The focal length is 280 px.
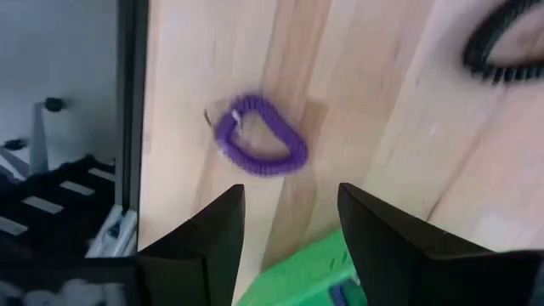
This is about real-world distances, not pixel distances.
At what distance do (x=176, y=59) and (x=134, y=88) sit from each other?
3.4cm

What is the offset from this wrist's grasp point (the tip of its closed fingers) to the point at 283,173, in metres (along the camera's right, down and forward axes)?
(-0.003, -0.006, 0.049)

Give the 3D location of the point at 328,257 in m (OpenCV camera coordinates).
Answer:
(0.031, 0.056, 0.145)

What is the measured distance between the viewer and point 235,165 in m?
0.170

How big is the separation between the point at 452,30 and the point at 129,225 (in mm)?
227

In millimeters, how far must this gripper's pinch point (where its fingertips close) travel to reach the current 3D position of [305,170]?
52

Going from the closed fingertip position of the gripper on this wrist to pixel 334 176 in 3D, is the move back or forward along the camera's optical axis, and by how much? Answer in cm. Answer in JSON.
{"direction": "forward", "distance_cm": 4.8}

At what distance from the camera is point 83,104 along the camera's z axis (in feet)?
0.586

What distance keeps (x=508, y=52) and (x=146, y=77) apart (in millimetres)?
183

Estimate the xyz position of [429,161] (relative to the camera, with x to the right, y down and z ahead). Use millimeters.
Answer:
(82, 5, 142)

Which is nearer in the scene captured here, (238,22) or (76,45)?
(238,22)

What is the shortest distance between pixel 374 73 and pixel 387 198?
0.225 feet

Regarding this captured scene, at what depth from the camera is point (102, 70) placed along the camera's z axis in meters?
0.167

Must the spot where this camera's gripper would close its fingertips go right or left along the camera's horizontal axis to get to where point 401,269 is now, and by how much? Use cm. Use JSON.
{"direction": "right", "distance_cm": 2.1}

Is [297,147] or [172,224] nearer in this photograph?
[297,147]

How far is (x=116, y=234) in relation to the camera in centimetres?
19.8

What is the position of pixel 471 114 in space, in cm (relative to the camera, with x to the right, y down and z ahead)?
(9.6, -1.8, 13.0)

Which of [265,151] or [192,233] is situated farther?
[265,151]

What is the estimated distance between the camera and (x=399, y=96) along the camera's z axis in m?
0.135

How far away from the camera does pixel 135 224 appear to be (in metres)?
0.204

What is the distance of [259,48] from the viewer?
0.473 ft

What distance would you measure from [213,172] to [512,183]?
16.1cm

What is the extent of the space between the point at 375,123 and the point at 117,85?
5.98 inches

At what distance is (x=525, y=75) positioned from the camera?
114mm

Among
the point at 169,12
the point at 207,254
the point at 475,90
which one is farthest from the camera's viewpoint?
the point at 169,12

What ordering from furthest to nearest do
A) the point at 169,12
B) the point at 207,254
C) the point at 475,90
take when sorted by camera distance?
the point at 169,12 > the point at 475,90 > the point at 207,254

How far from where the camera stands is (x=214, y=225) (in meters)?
0.070
